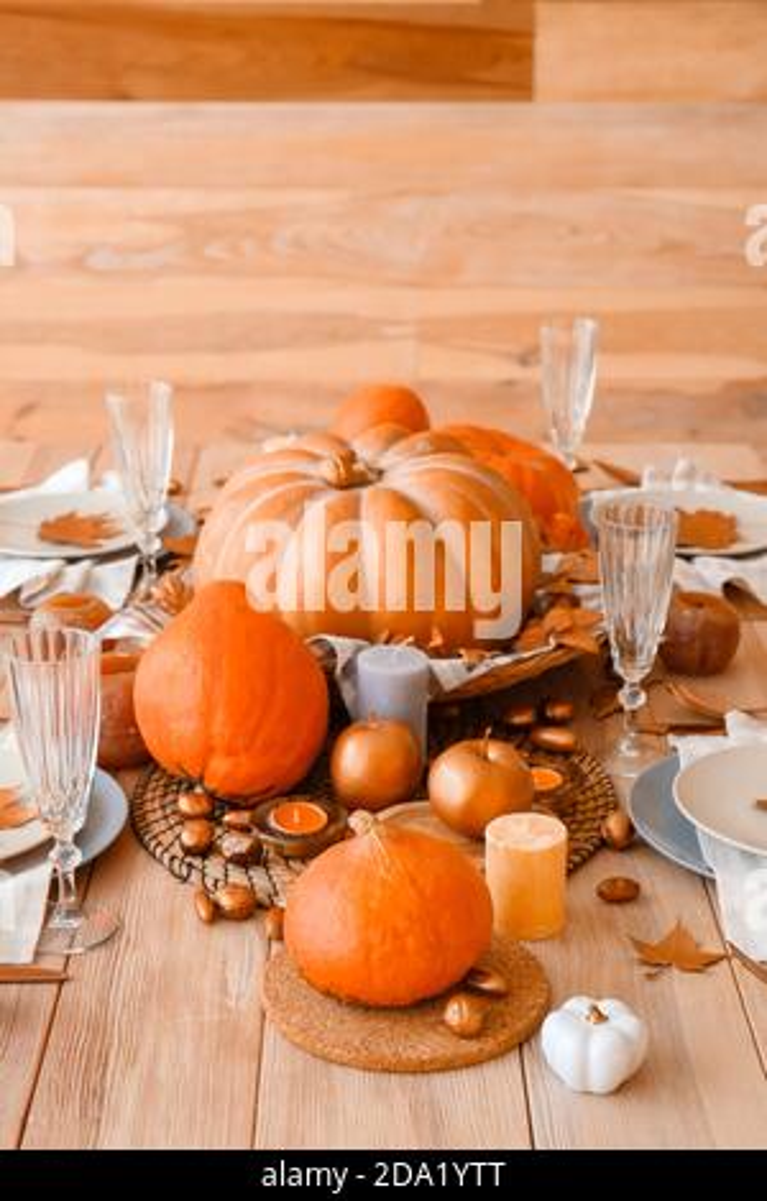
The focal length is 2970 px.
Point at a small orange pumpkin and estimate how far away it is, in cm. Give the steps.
Pixel: (231, 696)
Edge pixels: (187, 606), (277, 790)
Apparent size = √((277 - 187)² + (790 - 606)²) = 205 px
Actual size ≈ 14.5 cm
Distance from the camera = focal length · actual size / apparent size = 2970 · 14.5 / 205 = 210.1 cm
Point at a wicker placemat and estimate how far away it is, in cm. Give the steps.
Pixel: (279, 872)
Edge pixels: (141, 836), (612, 785)
Apparent size = √((612 - 141)² + (836 - 785)²) = 474 px
Actual size ≈ 33.8 cm
Distance from the camera = focal length · actual size / apparent size = 2970 · 33.8 / 474 = 211.8 cm
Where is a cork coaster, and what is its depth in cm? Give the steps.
Pixel: (407, 1025)
Edge pixels: (274, 1023), (545, 1013)
Apparent size = √((545 - 274)² + (1023 - 1013)²) = 271 px
Actual size ≈ 16.8 cm
Distance from the camera = focal length · actual size / apparent size = 2970 · 16.8 / 271 = 184.1 cm
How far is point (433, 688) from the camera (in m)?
2.223
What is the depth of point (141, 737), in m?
2.171
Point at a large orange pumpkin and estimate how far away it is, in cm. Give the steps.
Pixel: (359, 530)
Edge pixels: (205, 522), (538, 553)
Apparent size = √((538 - 205)² + (553 - 522)²) = 334 px
Actual size ≈ 26.0 cm
Distance from the camera = focal length · actual size / apparent size = 2970 · 26.0 / 334 = 231.2 cm
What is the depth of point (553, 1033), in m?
1.805
